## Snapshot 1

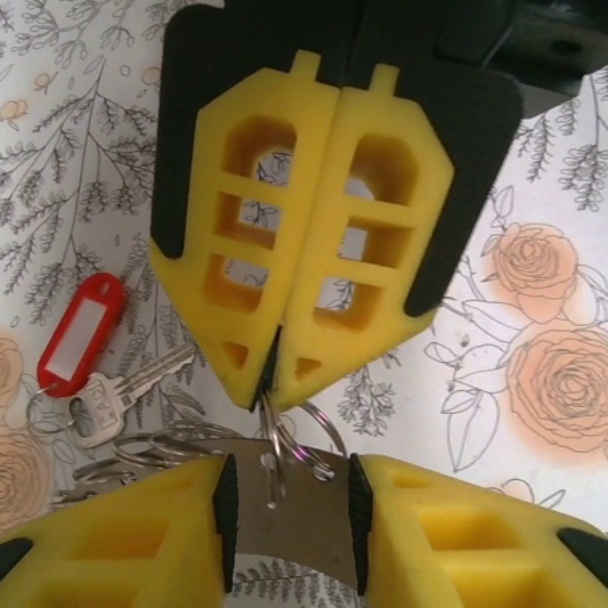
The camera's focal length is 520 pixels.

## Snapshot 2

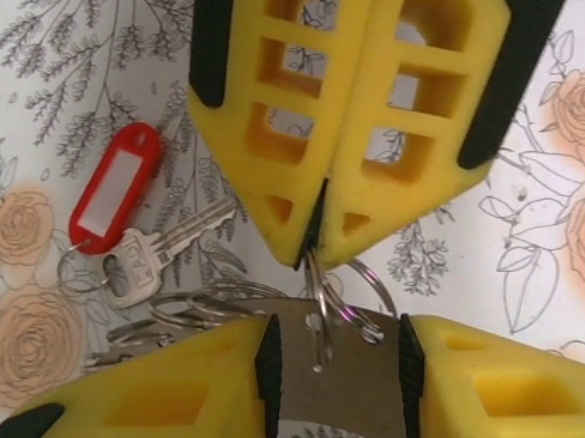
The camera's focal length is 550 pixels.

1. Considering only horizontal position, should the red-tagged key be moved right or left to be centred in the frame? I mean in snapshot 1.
right
